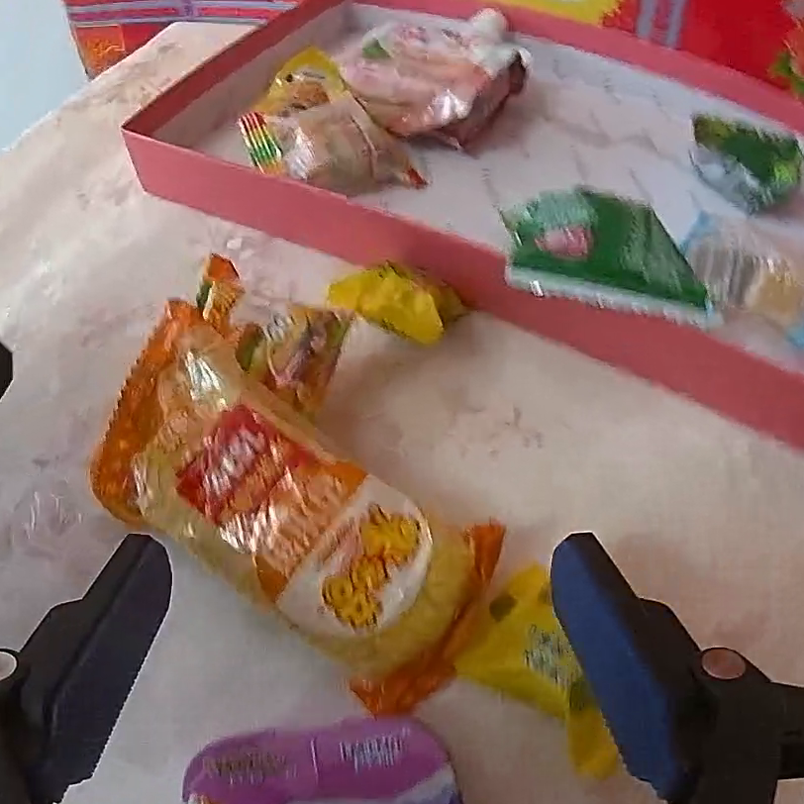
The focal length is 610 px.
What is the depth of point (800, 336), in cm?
14.9
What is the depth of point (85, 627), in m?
0.08
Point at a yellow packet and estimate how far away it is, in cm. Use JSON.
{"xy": [519, 655], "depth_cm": 11.4}
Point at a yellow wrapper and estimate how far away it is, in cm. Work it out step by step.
Position in the image: (398, 298)
Edge pixels: (385, 328), (412, 269)
Size in the image = √((412 − 385)² + (328 − 269)²) = 65 px
Actual size ≈ 1.8 cm
Depth = focal length × actual size / size in the image = 610 × 1.8 / 65 = 16.9 cm
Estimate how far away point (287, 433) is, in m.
0.12
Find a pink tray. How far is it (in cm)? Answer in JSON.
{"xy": [783, 400], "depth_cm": 13.8}
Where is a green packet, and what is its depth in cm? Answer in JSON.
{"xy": [585, 244], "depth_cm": 14.2}
